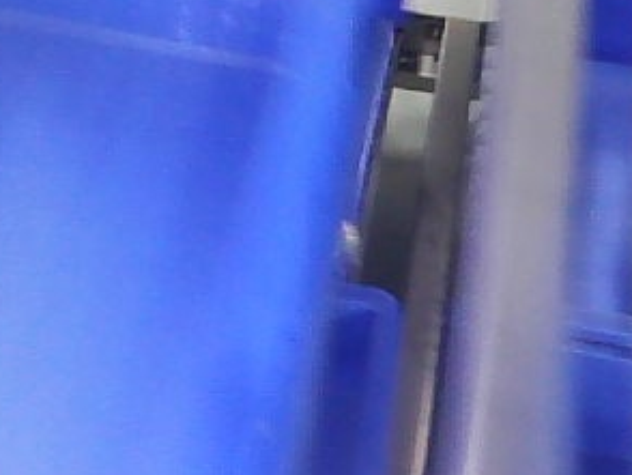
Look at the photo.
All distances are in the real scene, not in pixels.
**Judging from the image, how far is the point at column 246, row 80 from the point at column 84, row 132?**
0.071 metres

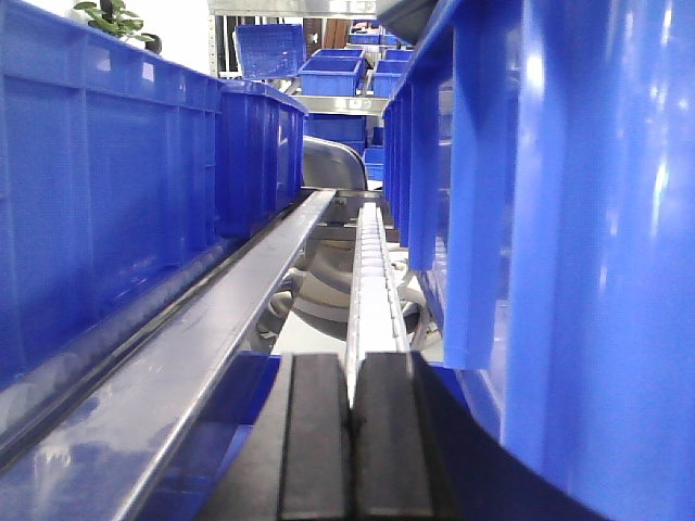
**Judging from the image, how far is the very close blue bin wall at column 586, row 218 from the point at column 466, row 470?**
0.099 metres

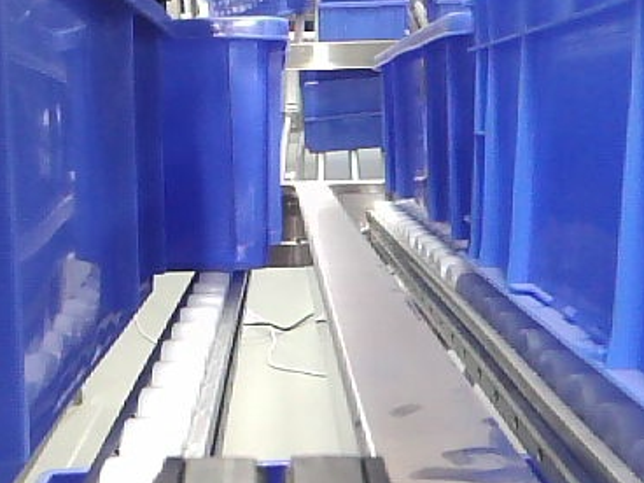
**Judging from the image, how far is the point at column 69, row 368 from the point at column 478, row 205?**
0.270 metres

